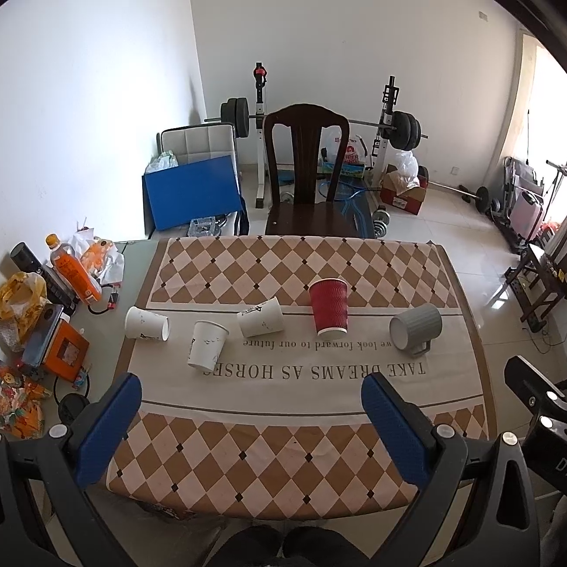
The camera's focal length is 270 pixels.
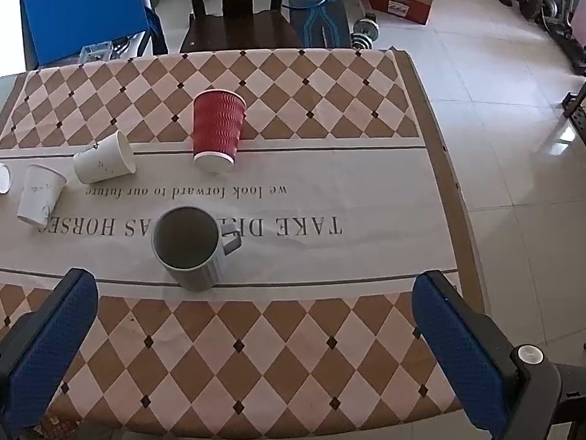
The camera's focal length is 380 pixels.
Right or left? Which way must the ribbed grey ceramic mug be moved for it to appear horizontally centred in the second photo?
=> Right
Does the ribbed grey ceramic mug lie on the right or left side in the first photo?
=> Right
